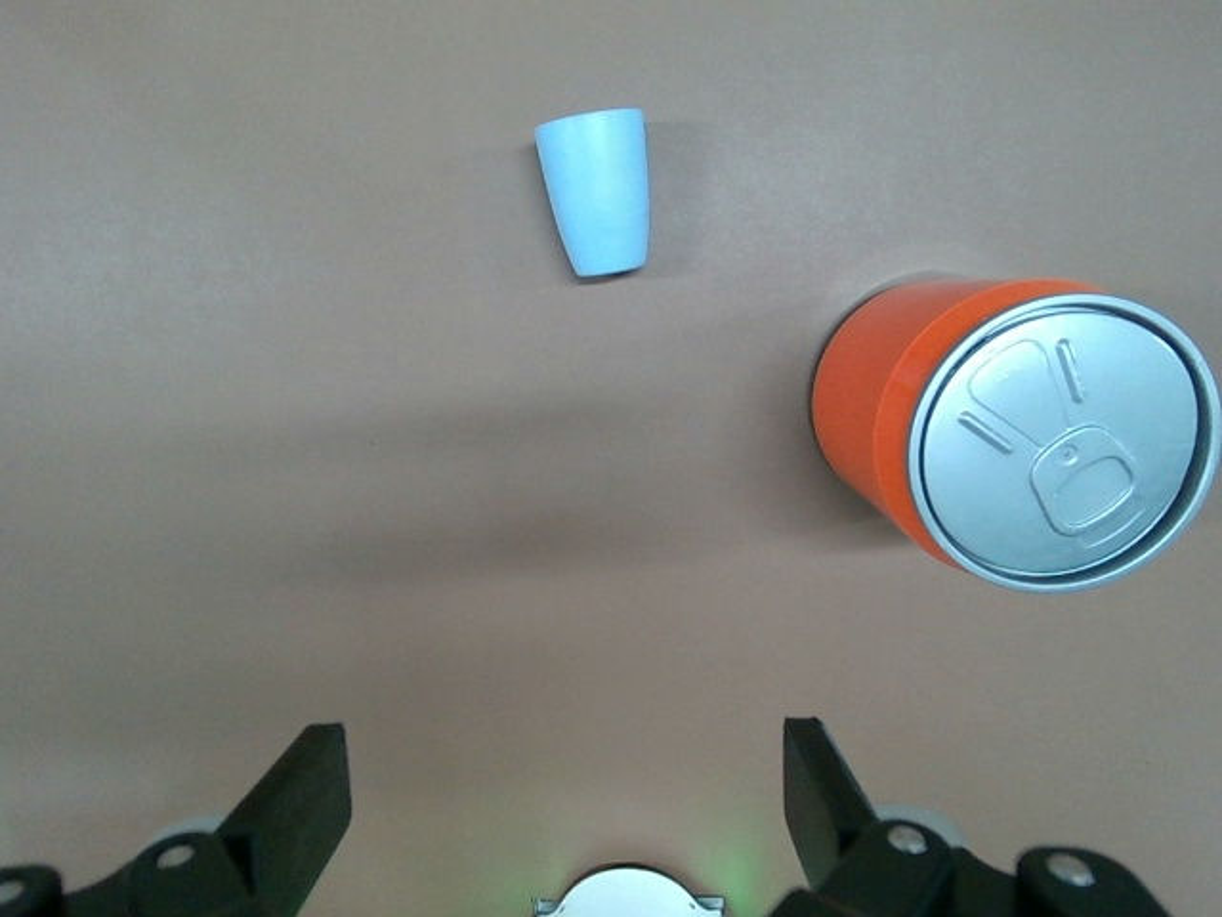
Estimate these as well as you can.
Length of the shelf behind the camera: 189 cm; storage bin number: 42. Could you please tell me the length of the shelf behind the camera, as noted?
189 cm
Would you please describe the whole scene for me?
A small light blue cup-shaped object and a larger orange can-shaped container with a silver top are on a plain greyish-brown surface. Two black gripper fingers reach in from the bottom corners, with a rounded white part between them. Soft shadows and a faint green glow show on the surface.
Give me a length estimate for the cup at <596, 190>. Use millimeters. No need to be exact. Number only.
110
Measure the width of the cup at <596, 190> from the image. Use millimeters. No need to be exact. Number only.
70
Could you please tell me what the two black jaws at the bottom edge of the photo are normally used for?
Gripping and picking up objects
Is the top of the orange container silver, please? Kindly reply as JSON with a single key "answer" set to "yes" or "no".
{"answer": "yes"}
